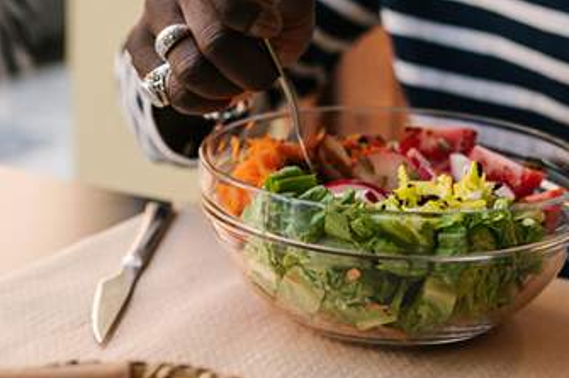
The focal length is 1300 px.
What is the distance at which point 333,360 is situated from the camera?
884 millimetres

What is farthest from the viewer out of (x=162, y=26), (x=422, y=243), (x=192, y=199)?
(x=192, y=199)

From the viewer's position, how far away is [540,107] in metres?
1.53

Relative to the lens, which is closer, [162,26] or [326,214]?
[326,214]

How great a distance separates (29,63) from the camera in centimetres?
227

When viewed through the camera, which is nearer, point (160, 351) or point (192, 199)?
point (160, 351)

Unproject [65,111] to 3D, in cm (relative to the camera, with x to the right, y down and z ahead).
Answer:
(-41, -14, 246)

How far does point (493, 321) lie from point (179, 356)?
0.73 feet

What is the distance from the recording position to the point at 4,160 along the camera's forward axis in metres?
2.28

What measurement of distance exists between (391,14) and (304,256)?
783mm

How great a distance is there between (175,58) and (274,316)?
231mm

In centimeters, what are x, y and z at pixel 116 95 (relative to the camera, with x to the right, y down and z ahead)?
(-29, -16, 230)

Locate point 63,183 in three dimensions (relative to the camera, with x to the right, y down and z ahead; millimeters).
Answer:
(-210, -4, 1243)

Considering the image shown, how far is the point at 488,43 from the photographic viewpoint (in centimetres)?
156

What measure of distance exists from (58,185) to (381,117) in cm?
31

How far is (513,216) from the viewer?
0.88 metres

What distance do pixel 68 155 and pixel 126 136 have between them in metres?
0.21

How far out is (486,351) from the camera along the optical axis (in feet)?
3.01

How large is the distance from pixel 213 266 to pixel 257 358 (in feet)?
0.54

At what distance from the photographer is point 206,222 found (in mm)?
1129

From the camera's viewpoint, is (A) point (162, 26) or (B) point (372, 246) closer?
(B) point (372, 246)

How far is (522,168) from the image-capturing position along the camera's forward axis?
40.7 inches

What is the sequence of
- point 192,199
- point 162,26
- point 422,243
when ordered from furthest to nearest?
point 192,199 → point 162,26 → point 422,243
